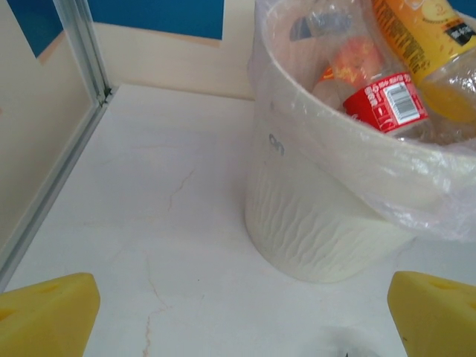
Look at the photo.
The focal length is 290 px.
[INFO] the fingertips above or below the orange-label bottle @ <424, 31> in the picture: below
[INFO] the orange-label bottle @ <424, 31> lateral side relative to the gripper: right
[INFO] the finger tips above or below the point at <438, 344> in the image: above
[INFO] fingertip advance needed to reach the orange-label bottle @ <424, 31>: 0.230 metres
